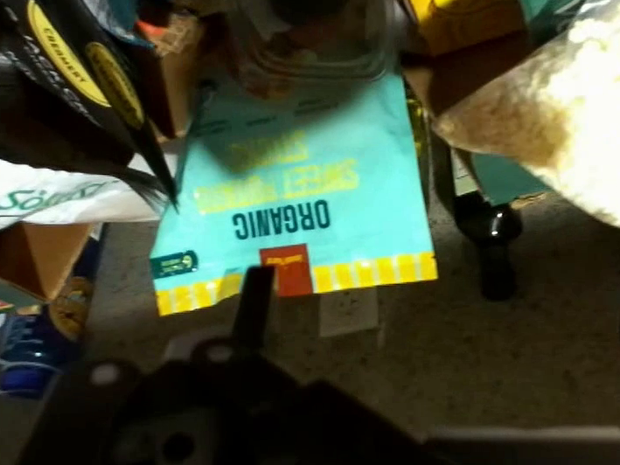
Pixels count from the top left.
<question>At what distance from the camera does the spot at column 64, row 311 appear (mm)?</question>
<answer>871 mm</answer>
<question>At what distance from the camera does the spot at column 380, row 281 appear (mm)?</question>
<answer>480 mm</answer>
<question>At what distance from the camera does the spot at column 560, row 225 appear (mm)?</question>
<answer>630 mm</answer>
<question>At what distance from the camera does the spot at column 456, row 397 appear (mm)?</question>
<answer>597 mm</answer>
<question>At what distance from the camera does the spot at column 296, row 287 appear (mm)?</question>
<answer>506 mm</answer>
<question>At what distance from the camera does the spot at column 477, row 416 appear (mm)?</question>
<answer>579 mm</answer>
